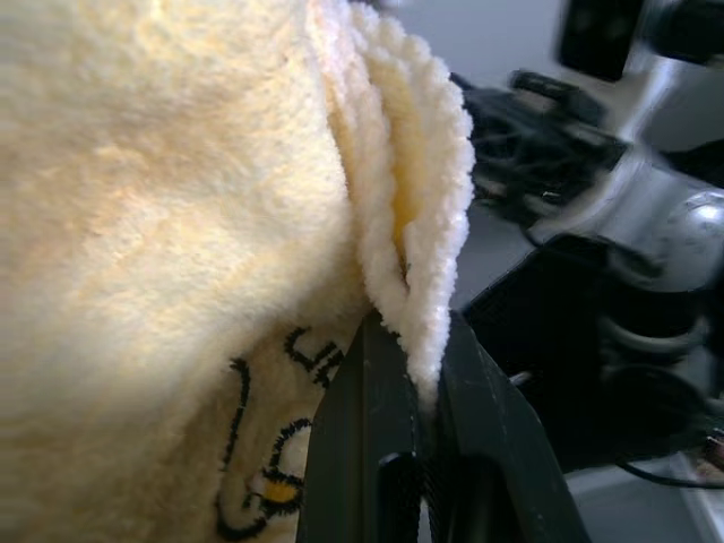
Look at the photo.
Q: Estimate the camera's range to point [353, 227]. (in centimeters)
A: 8.3 cm
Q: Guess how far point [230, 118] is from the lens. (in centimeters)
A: 6.3 cm
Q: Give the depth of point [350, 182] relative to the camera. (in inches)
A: 3.2 in
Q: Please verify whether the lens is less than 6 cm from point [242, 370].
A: nope
